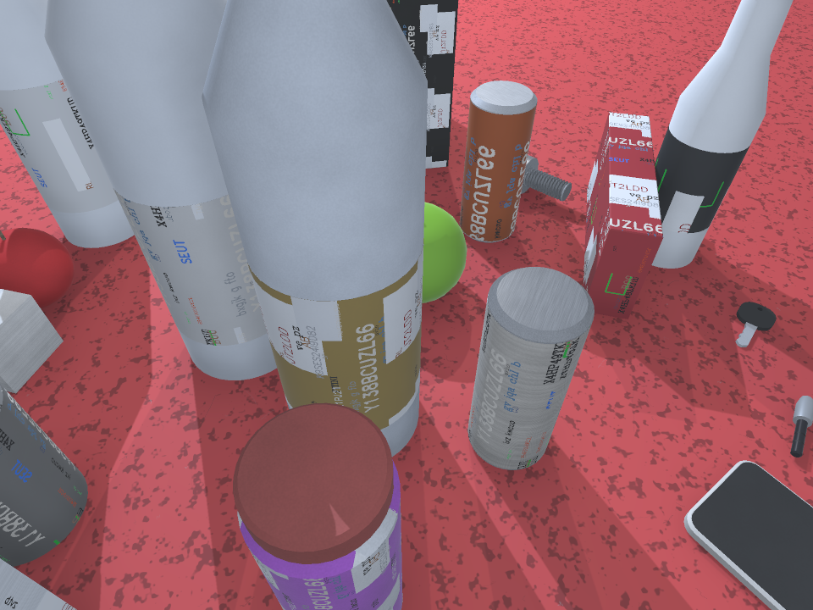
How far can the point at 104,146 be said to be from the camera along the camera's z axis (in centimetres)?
27.0

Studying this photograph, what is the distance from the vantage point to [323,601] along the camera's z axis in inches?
7.82

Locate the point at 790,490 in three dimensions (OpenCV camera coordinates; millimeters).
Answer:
(235, 114, 332)

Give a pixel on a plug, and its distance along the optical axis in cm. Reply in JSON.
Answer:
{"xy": [801, 424], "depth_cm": 36.4}

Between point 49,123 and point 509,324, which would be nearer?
point 509,324

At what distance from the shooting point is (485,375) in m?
0.299

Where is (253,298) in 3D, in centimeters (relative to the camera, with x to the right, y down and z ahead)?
(-9.9, -0.4, 35.2)

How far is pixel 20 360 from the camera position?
39.1 centimetres

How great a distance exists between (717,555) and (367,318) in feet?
0.799

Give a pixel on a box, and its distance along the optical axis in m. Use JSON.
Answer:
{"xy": [622, 216], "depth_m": 0.396}

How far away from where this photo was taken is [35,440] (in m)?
0.286

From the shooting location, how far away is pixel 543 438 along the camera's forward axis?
0.326m

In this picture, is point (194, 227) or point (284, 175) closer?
point (284, 175)

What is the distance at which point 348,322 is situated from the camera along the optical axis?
0.251 m

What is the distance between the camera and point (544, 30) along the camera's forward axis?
88.9 cm

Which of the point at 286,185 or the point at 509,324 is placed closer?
the point at 286,185

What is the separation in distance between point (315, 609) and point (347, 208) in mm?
153

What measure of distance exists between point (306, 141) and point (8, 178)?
57.2 centimetres

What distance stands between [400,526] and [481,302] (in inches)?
10.43
